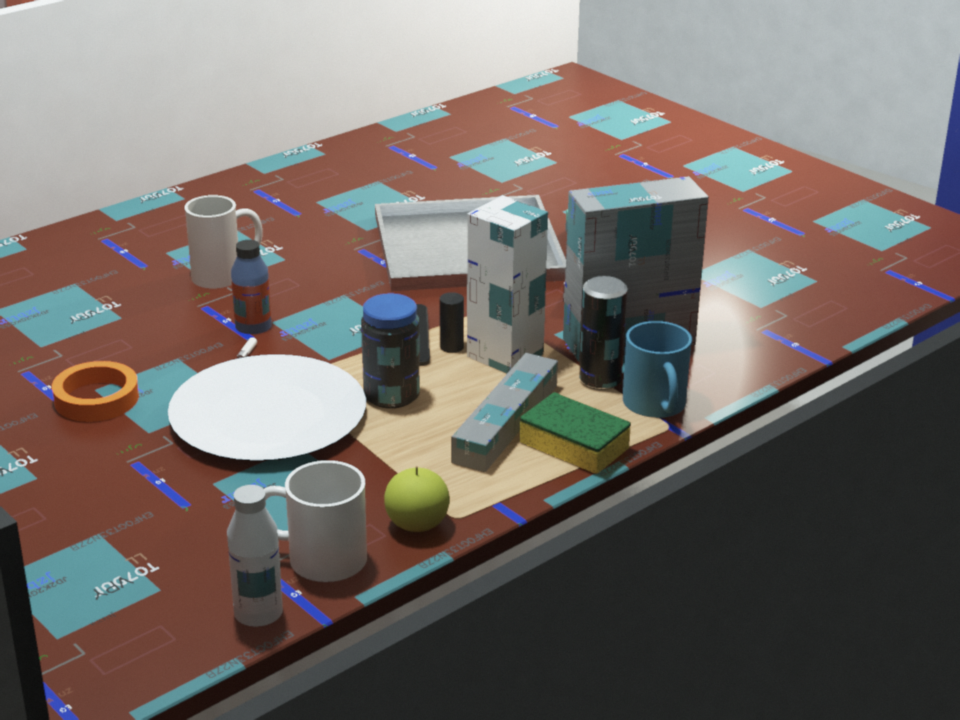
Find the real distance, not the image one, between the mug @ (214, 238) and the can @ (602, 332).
0.57 meters.
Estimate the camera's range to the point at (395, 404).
1.98 meters.
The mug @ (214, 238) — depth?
2.22 meters.
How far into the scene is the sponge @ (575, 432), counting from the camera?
1.88 meters.
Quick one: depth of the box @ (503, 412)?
1.92 meters.
